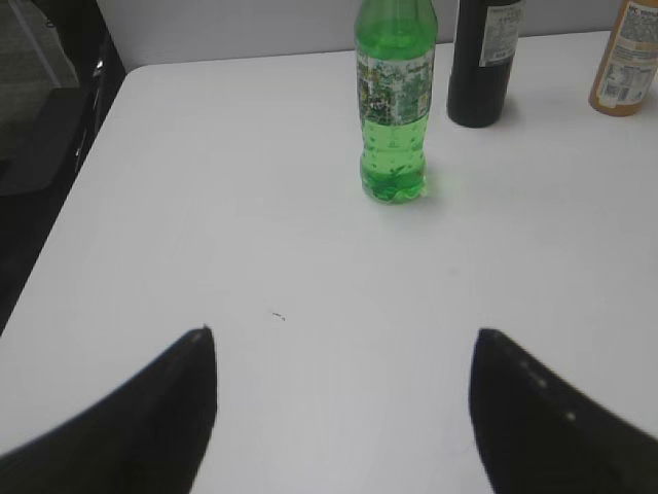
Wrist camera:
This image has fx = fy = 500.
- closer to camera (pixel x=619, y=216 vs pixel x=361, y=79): Pixel x=361, y=79.
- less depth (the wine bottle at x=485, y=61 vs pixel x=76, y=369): Pixel x=76, y=369.
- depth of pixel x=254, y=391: 36.7 cm.
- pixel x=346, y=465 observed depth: 33.0 cm.
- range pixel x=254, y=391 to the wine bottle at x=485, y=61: 36.7 cm.
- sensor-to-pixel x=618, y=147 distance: 52.0 cm.
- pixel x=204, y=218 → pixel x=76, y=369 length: 17.0 cm.
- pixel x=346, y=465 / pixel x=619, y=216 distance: 32.5 cm.
